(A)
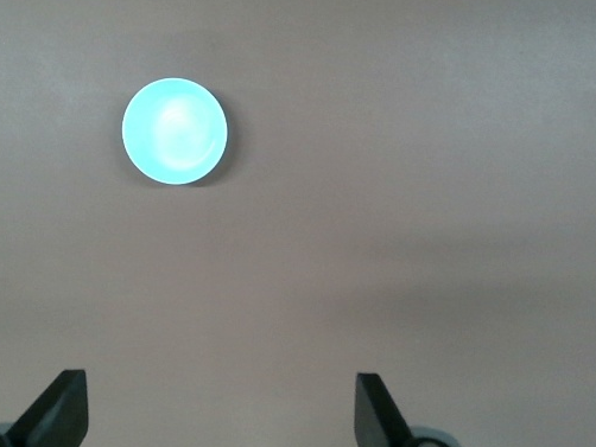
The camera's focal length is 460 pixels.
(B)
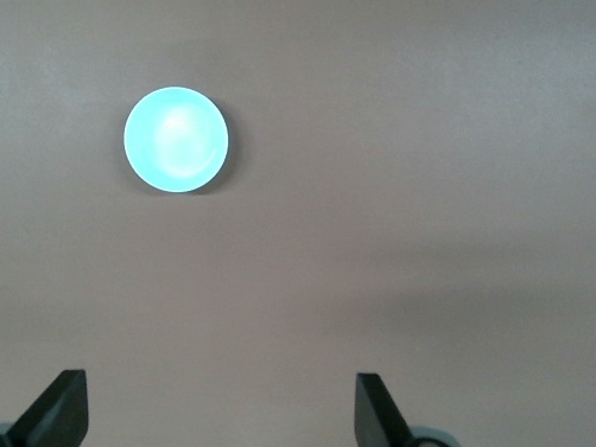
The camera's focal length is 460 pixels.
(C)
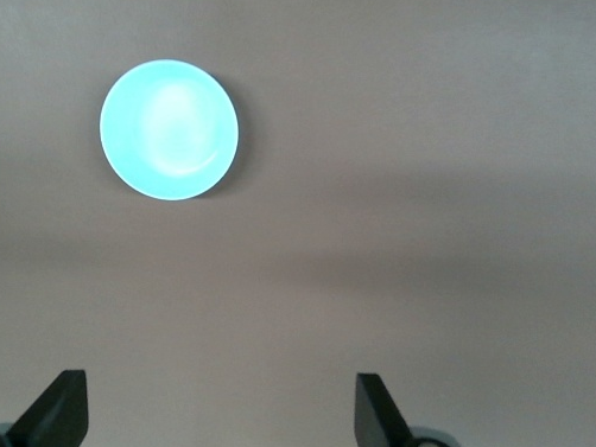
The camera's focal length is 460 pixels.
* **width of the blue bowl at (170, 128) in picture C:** 0.12 meters
